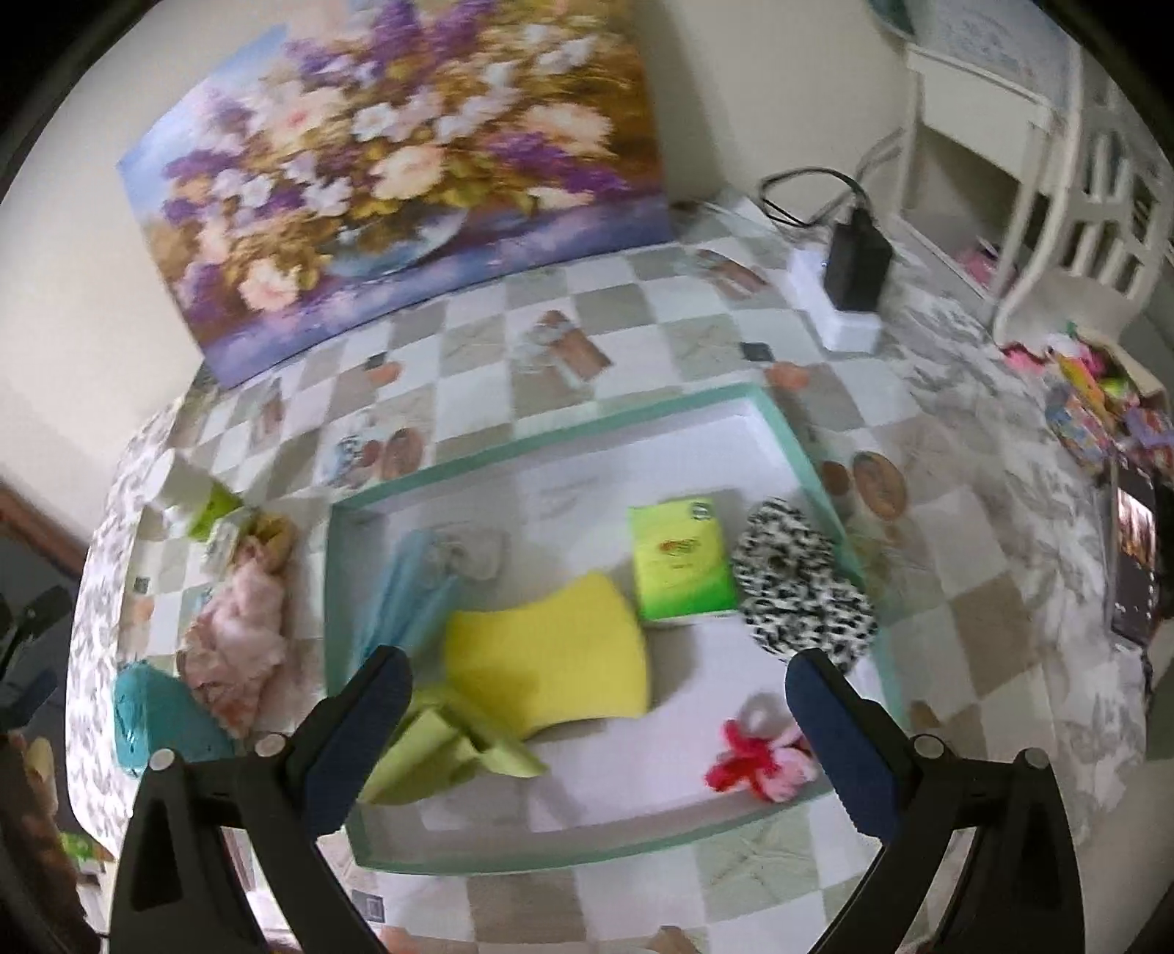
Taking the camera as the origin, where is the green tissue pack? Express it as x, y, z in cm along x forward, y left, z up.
(22.1, -4.1, -2.2)
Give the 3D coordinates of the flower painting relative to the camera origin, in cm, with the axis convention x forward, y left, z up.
(30.6, 18.9, 33.5)
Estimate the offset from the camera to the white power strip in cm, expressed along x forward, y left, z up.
(29.3, -19.8, 14.6)
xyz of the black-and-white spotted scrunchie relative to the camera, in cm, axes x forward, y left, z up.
(20.0, -10.1, -3.8)
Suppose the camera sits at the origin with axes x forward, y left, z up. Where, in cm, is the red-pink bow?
(17.7, -7.5, -11.0)
